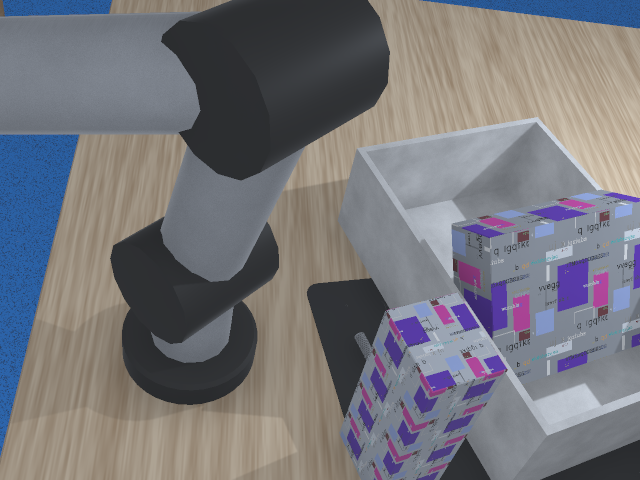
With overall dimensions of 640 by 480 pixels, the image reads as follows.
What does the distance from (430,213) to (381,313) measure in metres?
0.18

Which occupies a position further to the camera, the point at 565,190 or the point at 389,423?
the point at 565,190

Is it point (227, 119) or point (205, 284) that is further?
point (205, 284)

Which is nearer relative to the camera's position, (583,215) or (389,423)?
(389,423)

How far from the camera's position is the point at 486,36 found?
52.45 inches

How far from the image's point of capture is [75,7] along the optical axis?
2314 mm

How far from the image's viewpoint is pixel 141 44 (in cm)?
48.2

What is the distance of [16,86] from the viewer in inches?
19.47

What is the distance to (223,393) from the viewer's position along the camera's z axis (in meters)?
0.77

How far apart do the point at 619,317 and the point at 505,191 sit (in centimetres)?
27.4

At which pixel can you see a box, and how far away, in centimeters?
(420, 391), 59.5 centimeters

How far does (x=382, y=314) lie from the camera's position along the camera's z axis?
882 millimetres

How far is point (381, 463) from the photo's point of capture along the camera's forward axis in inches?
27.11

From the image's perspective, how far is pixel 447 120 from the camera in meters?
1.15

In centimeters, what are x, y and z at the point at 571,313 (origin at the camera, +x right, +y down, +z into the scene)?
(26.1, 7.6, 80.7)

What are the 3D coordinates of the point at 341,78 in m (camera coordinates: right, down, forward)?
(0.013, -0.100, 0.479)

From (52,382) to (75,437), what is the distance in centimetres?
6.5

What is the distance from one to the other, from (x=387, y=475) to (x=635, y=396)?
9.46 inches
